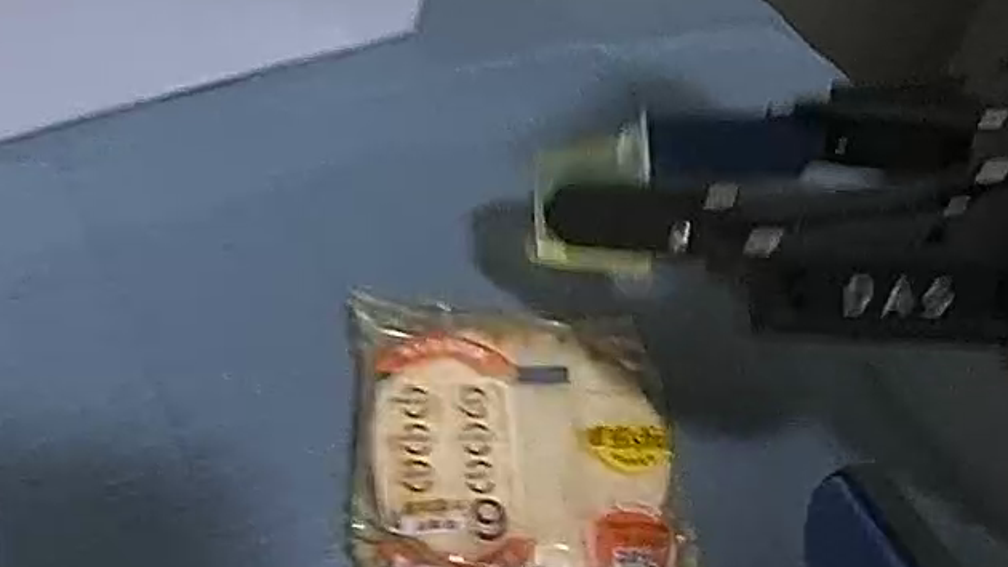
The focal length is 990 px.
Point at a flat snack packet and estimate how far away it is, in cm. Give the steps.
Location: (520, 455)
Edges: (353, 455), (676, 464)
Apparent size = √((676 - 353)² + (464 - 455)²) = 323 px
Real size ≈ 7.8 cm
Distance = focal length · real size / apparent size = 990 · 7.8 / 323 = 23.9 cm
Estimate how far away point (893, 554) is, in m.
0.086
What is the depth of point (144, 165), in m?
0.292
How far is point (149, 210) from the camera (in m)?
0.279
